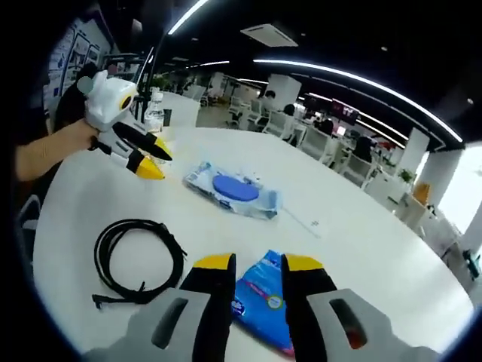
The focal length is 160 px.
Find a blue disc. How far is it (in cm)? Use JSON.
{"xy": [228, 186], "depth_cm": 35.7}
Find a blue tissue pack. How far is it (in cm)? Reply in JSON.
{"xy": [258, 307], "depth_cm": 13.4}
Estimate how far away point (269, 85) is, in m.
4.782
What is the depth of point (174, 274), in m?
0.155
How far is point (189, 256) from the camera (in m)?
0.198
